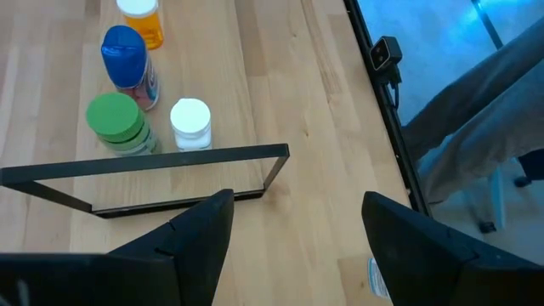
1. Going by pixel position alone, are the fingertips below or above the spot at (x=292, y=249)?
In the picture, the fingertips are above the spot at (x=292, y=249).
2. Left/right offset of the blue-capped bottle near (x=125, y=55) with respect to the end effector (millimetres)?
Probably 162 mm left.
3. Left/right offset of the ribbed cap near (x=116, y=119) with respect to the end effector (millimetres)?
Probably 155 mm left.
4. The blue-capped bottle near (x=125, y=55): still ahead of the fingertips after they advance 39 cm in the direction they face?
no
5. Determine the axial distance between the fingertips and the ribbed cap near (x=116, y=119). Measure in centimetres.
Around 14.8 cm forward.
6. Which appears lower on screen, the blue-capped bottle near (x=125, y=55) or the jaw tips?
The jaw tips are lower in the image.
